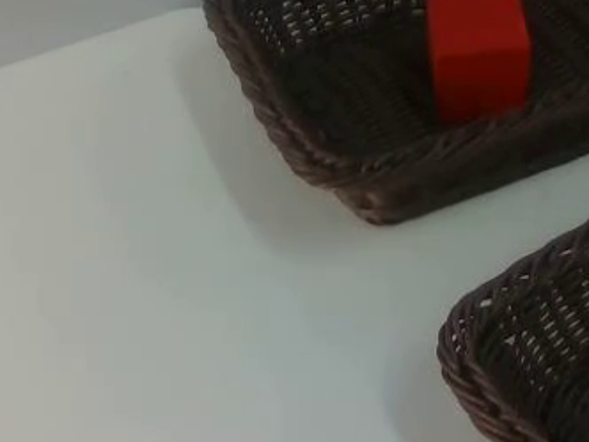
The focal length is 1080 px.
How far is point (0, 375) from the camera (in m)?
0.531
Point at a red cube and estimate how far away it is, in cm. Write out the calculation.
Pixel: (479, 34)
Endpoints: (432, 59), (529, 48)
Size in pixels = √((529 − 432)² + (59 − 48)²) = 98 px
Actual size ≈ 5.0 cm
Distance from the camera = focal length × actual size ÷ size in pixels = 1080 × 5.0 ÷ 98 = 55.1 cm
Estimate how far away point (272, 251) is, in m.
0.570
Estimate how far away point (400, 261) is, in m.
0.560
